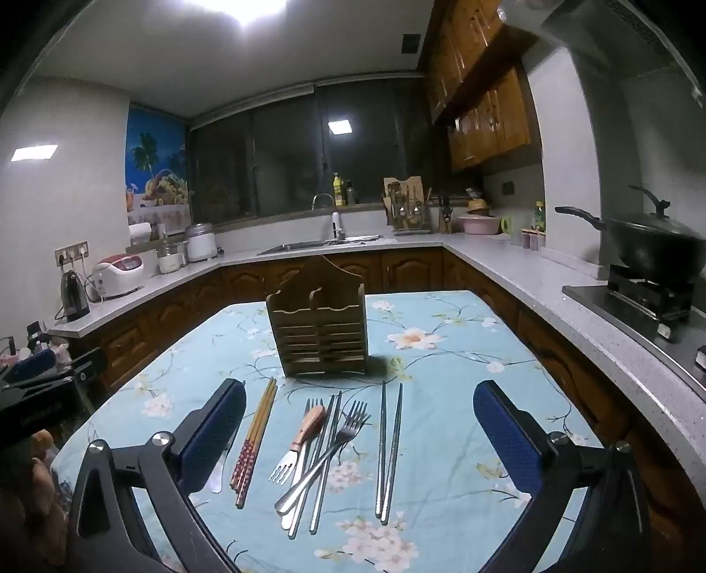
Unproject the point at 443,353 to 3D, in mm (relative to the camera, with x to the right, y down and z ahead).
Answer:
(146, 89, 448)

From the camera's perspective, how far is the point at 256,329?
2.074ft

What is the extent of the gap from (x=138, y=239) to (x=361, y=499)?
202.7 centimetres

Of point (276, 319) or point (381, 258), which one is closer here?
point (276, 319)

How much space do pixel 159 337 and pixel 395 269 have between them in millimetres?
1335

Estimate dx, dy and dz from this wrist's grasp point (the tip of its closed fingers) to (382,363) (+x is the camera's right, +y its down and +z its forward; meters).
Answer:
(0.039, 0.066, 0.314)

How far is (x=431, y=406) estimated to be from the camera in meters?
0.332

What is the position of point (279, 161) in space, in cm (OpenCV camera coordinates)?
(-68.2, -122.2, 205.5)

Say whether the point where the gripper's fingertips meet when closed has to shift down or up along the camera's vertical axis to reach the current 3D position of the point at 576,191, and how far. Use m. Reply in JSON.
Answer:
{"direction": "up", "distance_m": 0.396}

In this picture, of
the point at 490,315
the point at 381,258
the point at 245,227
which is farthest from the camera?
the point at 245,227

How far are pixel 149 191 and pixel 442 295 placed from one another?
7.359 ft

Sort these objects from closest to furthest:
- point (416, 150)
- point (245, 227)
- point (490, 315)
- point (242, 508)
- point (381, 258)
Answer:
point (242, 508) → point (490, 315) → point (381, 258) → point (416, 150) → point (245, 227)

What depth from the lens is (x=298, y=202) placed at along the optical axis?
2.137 m

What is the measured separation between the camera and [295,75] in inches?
62.97

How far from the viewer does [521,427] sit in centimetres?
6.8

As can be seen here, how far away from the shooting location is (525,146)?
0.824 meters

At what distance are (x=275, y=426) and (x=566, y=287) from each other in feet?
2.164

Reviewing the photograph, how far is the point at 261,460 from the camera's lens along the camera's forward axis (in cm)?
26.0

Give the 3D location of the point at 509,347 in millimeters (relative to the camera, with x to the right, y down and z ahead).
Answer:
(274, 82, 434)

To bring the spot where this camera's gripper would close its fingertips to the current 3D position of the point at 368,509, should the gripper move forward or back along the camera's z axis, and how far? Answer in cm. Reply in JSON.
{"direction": "forward", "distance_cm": 6.8}

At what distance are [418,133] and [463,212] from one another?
762mm

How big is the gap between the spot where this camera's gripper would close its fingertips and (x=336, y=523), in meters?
0.172

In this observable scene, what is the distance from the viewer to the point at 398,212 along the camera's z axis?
178.7 cm

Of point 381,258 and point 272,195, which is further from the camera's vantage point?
point 272,195

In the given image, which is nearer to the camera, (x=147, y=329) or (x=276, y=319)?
(x=276, y=319)

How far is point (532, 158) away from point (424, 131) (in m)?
1.132

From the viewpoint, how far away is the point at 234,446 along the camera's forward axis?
27.9 cm
